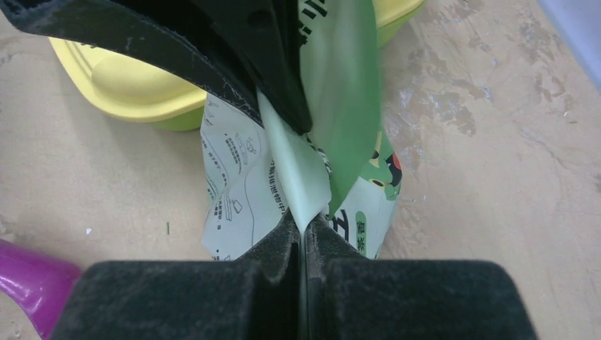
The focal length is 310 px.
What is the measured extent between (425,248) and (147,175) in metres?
0.295

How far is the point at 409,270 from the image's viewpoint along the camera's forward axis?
0.034m

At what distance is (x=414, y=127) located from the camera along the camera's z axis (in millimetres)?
350

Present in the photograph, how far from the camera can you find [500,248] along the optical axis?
0.313 m

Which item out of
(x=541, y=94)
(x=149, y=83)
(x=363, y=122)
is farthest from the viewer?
(x=541, y=94)

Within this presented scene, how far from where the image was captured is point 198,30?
0.331 ft

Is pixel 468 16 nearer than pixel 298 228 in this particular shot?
No

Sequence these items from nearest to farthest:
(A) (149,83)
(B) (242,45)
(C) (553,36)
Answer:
1. (B) (242,45)
2. (A) (149,83)
3. (C) (553,36)

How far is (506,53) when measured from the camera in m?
0.389

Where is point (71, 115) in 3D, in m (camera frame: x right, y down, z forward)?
(-0.259, -0.066, 0.335)

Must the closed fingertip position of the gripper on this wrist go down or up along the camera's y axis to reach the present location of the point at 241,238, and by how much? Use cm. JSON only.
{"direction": "down", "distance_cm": 2.3}

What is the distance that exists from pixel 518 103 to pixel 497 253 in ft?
0.608

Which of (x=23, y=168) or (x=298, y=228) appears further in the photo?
(x=23, y=168)

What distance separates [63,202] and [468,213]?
1.363 feet

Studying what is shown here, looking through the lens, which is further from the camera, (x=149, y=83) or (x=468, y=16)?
(x=468, y=16)

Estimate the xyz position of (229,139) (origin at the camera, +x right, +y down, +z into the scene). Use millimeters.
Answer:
(-54, -25, 217)

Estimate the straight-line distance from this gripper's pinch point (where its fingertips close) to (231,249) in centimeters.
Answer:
6.4

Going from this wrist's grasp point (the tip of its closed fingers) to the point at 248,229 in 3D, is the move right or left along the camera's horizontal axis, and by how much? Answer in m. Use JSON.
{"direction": "left", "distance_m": 0.033}

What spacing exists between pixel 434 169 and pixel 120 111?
1.005ft

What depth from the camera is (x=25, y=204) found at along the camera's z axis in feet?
0.998

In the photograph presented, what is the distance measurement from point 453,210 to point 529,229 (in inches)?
3.23

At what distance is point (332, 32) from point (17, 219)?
1.163 feet

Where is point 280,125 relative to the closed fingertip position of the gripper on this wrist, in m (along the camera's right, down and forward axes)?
(-0.009, -0.036, -0.018)

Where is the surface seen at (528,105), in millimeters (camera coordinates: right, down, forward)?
(267, -83, 366)

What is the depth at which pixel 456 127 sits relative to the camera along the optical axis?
0.352 m

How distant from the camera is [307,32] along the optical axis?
0.466 feet

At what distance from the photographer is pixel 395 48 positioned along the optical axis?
15.04 inches
